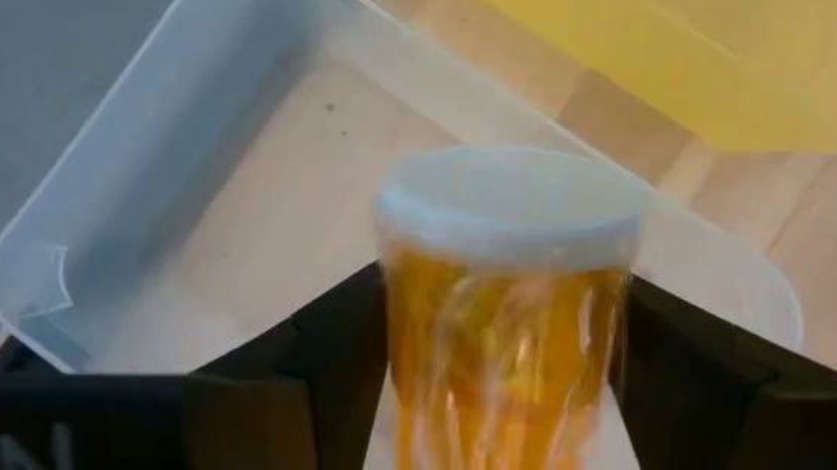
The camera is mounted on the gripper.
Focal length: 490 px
In the photo, the yellow bin at (755, 22) is found to the right of the gripper.
Only counting the approach direction, the yellow bin at (755, 22) is forward of the fingertip plane by 3.9 inches.
To be aimed dead at the yellow bin at (755, 22), I should move in my camera view up.
